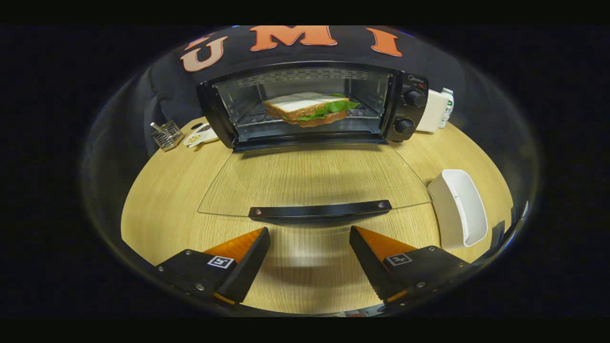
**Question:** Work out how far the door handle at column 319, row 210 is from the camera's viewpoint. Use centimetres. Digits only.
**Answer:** 18.1

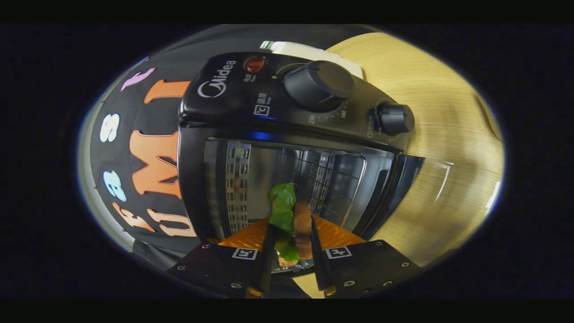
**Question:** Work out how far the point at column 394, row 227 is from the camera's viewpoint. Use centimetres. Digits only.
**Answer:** 12.6

